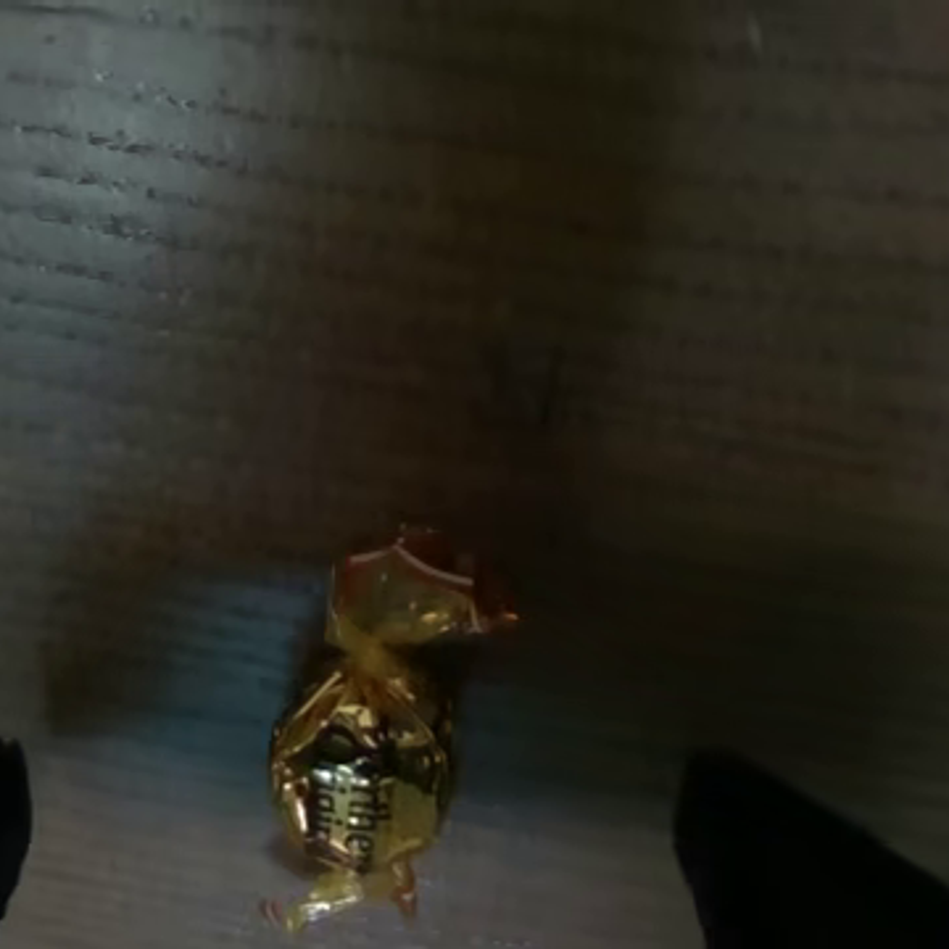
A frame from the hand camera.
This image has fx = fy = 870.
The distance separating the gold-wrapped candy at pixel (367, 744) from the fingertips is 0.8 centimetres.
